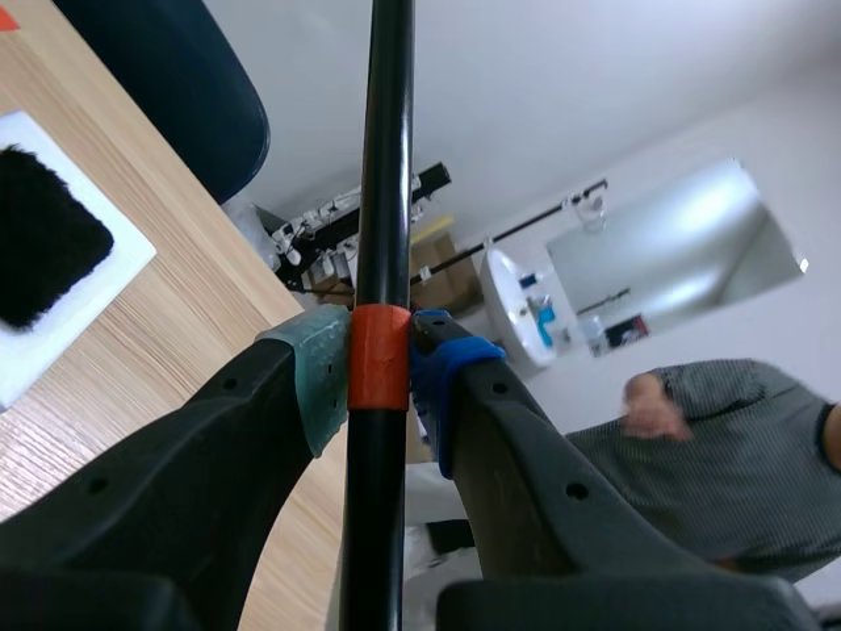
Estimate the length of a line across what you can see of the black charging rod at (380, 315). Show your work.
Physical size ≈ 1.3 cm
Edge pixels: (351, 314), (409, 316)
Size in the image = √((409 − 351)² + (316 − 314)²) = 58 px
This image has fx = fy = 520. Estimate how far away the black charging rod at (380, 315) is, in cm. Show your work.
Depth = focal length × physical size ÷ size in the image = 520 × 1.3 ÷ 58 = 11.7 cm
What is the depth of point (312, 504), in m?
0.52
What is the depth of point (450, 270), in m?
2.51
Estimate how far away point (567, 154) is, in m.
2.19
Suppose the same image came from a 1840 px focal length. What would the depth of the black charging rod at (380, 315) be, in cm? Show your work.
Depth = focal length × physical size ÷ size in the image = 1840 × 1.3 ÷ 58 = 41.2 cm
